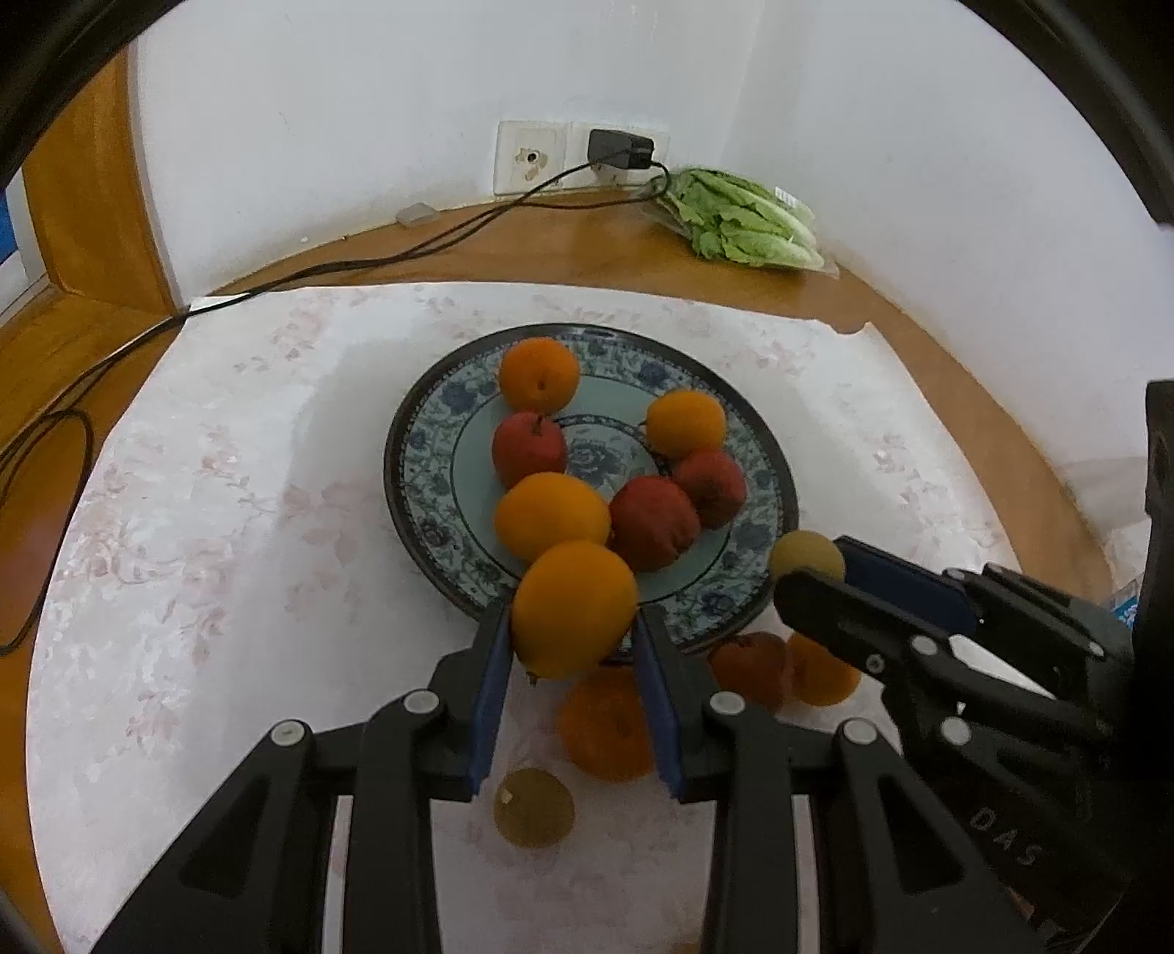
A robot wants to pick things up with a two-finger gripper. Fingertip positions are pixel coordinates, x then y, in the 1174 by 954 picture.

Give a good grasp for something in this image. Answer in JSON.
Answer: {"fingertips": [[478, 859], [580, 757]]}

